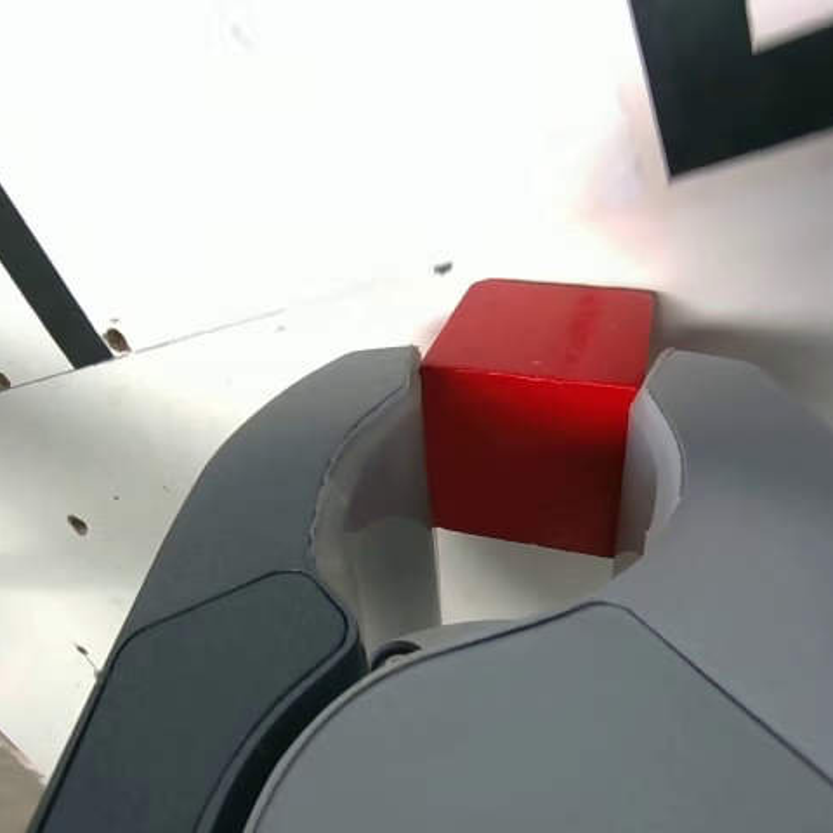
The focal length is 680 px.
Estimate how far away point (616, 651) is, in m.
0.06
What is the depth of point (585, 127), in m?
0.13
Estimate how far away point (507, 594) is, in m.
0.21
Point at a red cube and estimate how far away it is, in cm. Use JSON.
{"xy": [540, 417], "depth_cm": 11.6}
